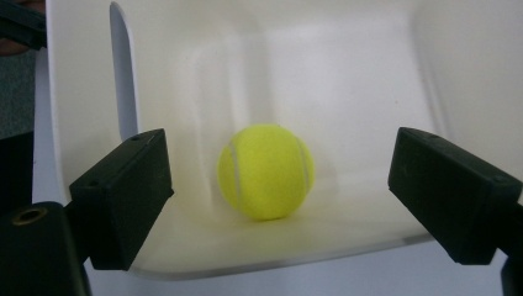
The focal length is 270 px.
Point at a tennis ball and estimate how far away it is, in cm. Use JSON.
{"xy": [267, 170], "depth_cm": 17.0}
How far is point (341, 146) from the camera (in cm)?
23.1
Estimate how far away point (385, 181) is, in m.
0.22
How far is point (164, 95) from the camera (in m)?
0.20
